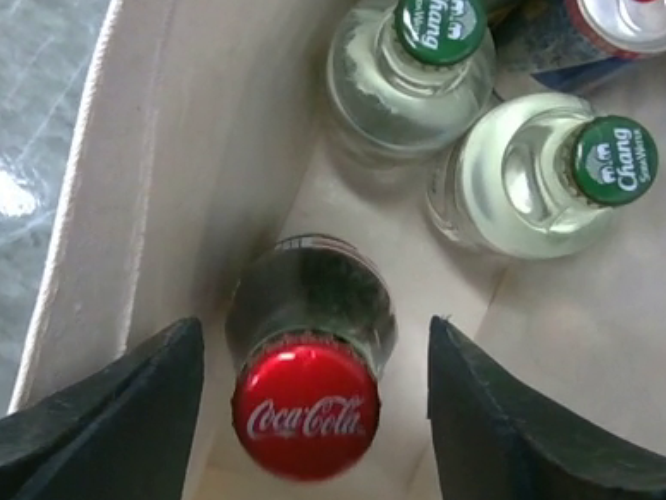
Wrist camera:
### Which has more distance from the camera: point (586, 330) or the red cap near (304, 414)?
Point (586, 330) is further away.

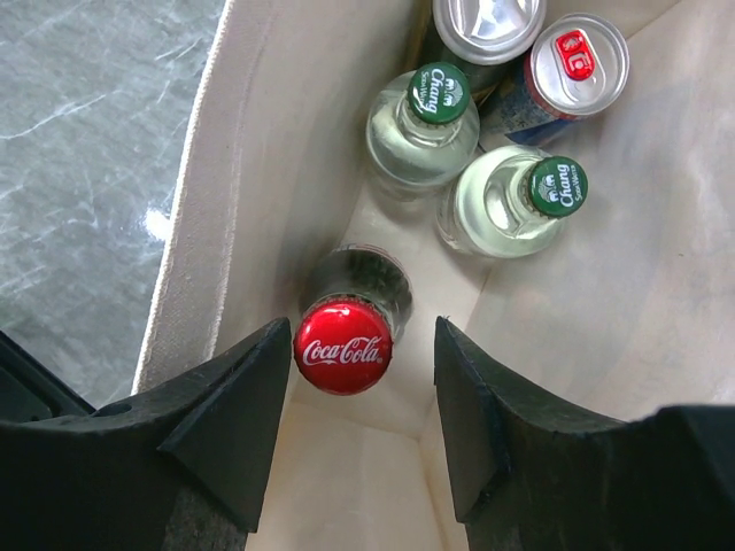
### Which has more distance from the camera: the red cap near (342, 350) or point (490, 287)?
Point (490, 287) is further away.

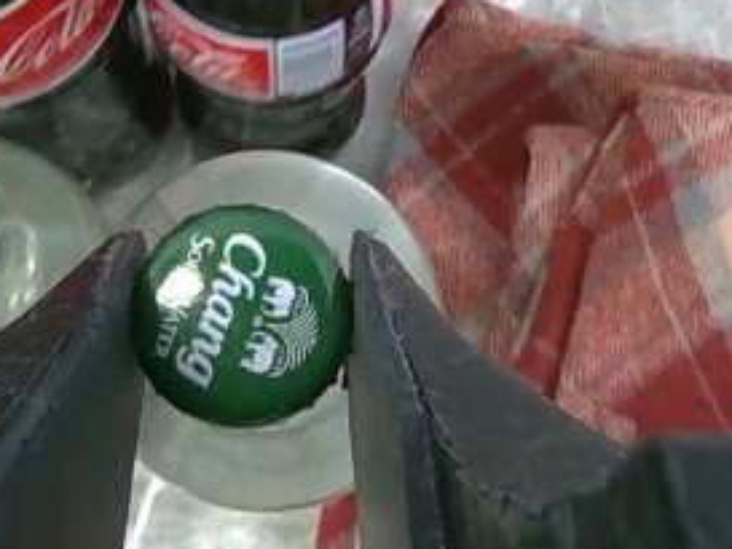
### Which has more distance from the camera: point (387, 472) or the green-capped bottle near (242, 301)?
The green-capped bottle near (242, 301) is further away.

